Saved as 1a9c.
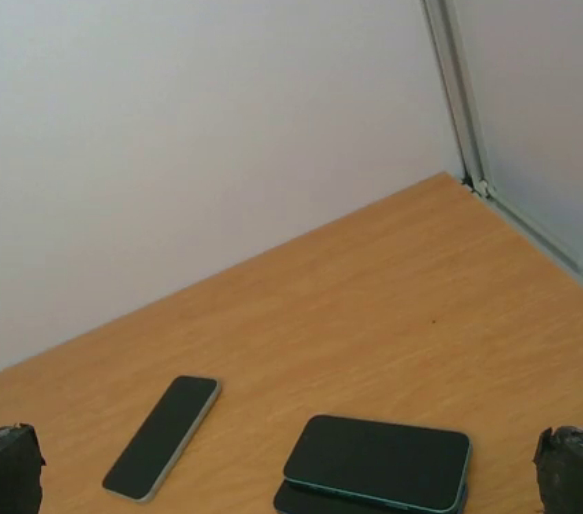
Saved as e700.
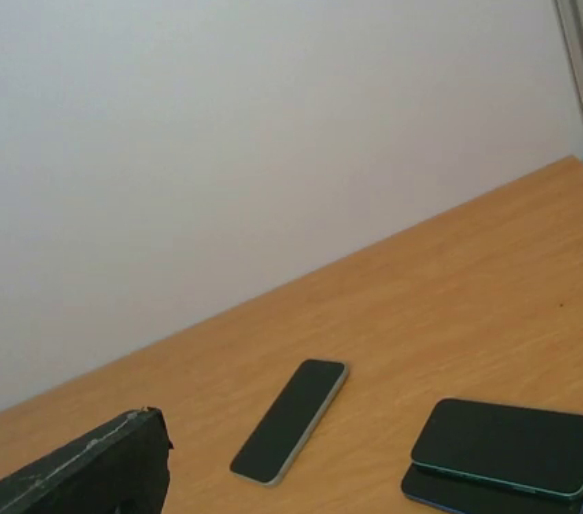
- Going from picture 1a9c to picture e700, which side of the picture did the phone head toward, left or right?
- right
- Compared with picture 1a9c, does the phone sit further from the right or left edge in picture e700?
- left
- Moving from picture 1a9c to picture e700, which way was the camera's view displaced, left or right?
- left
